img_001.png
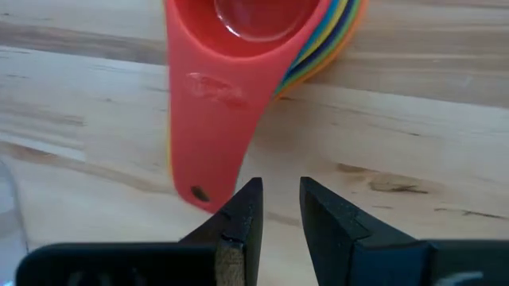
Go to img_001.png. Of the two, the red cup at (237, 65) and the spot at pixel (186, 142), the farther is the spot at pixel (186, 142).
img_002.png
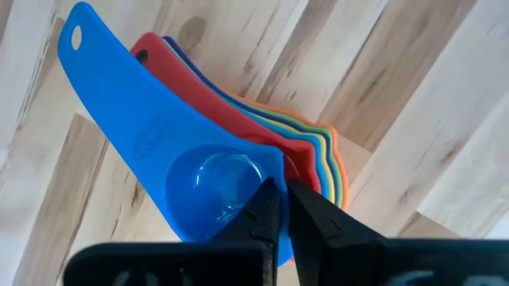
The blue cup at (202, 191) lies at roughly one hundred fourteen millimetres from the camera.
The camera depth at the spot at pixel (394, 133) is one hundred seventy millimetres.
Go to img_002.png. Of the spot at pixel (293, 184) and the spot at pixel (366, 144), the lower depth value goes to the spot at pixel (293, 184).
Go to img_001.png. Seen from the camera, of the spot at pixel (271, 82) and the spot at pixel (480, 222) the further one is the spot at pixel (480, 222).
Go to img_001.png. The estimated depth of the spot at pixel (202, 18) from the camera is one hundred two millimetres.
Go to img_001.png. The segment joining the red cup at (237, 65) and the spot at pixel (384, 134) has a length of ninety-eight millimetres.
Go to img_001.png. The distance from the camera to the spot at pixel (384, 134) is one hundred forty-seven millimetres.
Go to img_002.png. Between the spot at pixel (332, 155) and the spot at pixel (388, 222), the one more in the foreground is the spot at pixel (332, 155).
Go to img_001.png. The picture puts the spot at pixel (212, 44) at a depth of ninety-eight millimetres.
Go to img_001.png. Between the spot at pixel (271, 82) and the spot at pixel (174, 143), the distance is fifty-five millimetres.
